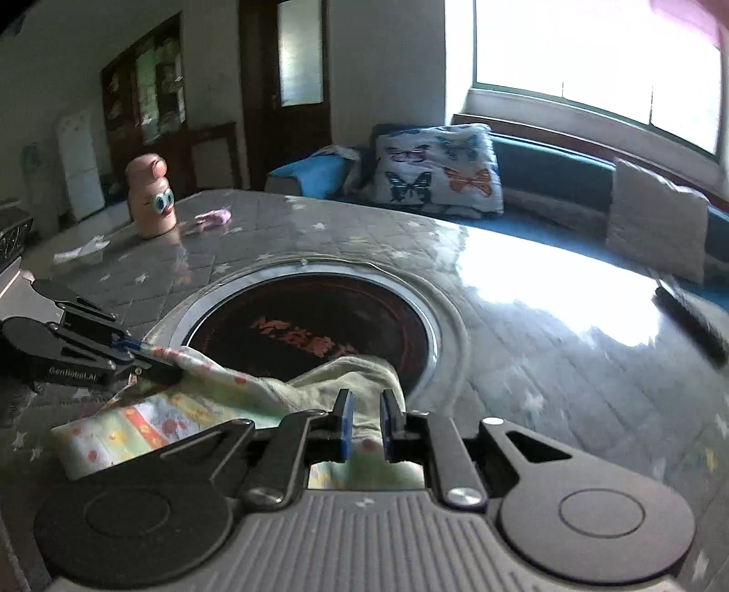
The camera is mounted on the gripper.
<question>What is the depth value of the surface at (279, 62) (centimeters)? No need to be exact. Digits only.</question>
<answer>214</answer>
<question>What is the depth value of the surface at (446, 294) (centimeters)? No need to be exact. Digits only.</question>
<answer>37</answer>
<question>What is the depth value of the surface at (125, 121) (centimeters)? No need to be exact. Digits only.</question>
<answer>304</answer>
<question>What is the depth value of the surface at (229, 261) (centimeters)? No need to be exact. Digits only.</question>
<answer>44</answer>
